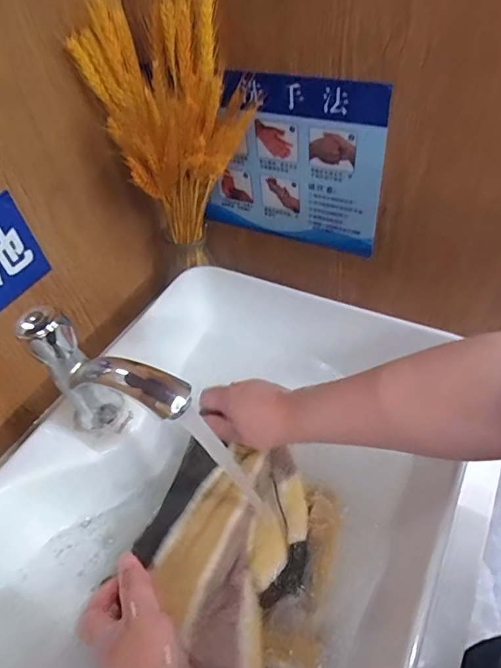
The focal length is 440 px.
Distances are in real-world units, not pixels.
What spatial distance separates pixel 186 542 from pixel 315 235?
15.08 inches

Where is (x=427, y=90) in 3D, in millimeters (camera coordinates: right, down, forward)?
(155, -213, 389)

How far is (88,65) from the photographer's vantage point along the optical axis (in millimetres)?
444

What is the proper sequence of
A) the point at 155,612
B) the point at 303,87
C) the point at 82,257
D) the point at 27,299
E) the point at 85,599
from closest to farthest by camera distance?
the point at 155,612 → the point at 85,599 → the point at 303,87 → the point at 27,299 → the point at 82,257

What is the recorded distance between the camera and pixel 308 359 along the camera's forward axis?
55.1 cm

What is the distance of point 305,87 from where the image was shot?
0.443m

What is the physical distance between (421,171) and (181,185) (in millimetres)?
257

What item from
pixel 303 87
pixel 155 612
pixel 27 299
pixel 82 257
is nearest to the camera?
pixel 155 612

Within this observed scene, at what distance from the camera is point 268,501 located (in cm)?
43.2

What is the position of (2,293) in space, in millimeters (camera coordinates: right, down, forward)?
(-256, -42, 462)

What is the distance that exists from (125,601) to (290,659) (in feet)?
0.481

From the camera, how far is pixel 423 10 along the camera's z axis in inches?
13.80

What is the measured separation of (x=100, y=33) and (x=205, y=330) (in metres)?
0.335

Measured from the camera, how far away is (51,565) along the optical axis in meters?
0.423

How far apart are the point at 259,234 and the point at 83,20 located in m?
0.298

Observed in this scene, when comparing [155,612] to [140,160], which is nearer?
[155,612]

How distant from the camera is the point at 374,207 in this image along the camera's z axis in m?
0.496

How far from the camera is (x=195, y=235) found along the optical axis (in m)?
0.573

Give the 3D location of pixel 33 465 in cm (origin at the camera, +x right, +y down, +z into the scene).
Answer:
(-20.2, 12.3, 41.2)

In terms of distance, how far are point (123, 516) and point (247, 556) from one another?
134mm

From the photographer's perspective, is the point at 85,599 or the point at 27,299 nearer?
the point at 85,599

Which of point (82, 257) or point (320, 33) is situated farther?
point (82, 257)

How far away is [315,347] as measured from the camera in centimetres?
54.3
